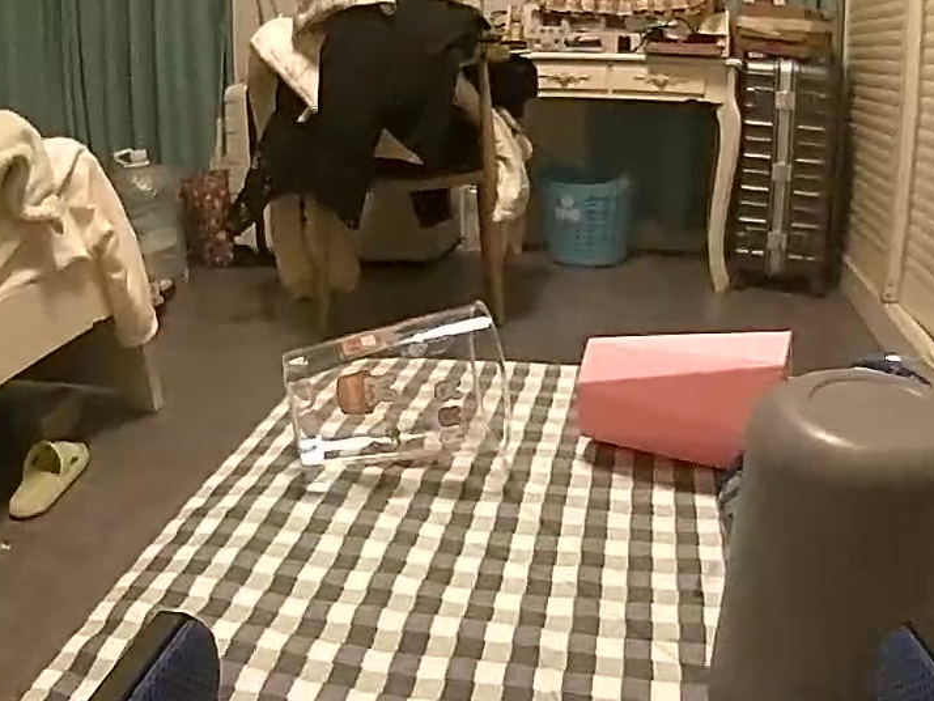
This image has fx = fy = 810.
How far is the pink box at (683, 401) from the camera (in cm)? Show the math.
Real size ≈ 5.9 cm
Edges: (683, 334), (683, 463)
Size in pixels = 463 − 334 = 129 px
Distance = focal length × real size ÷ size in pixels = 810 × 5.9 ÷ 129 = 37.0 cm
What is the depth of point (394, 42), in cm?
150.4
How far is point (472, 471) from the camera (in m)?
0.37
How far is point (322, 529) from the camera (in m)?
0.32
